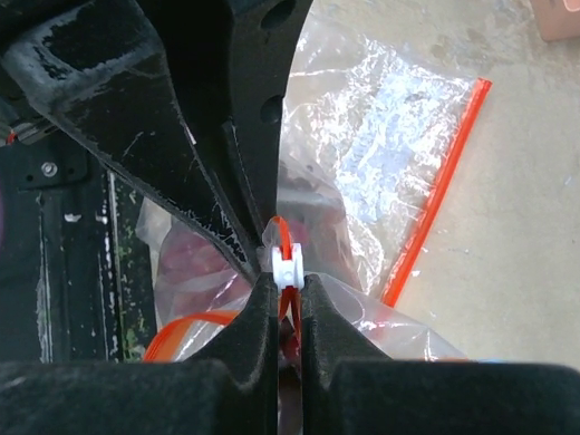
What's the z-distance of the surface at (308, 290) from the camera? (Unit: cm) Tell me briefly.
The surface at (308, 290) has a depth from the camera of 12.3 centimetres.

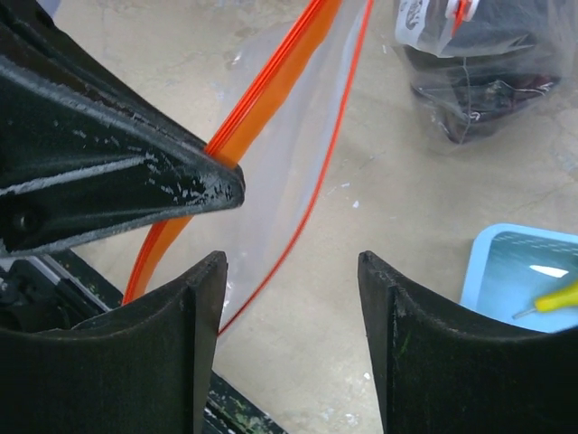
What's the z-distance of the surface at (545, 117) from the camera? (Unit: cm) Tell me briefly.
The surface at (545, 117) has a depth from the camera of 30.9 centimetres.

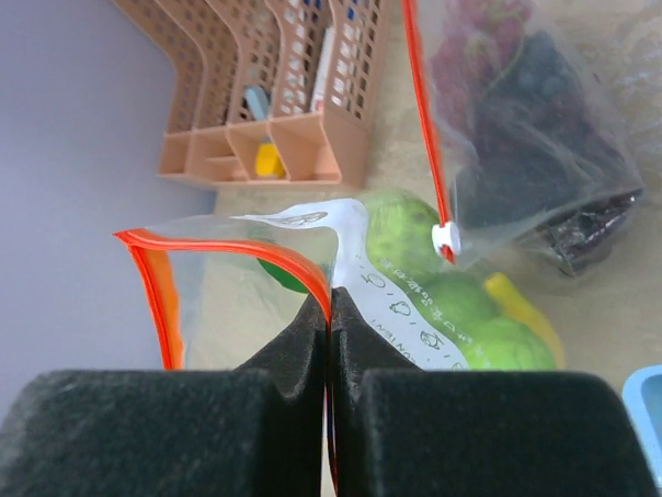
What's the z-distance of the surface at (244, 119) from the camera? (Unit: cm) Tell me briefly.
The surface at (244, 119) has a depth from the camera of 57.3 centimetres.

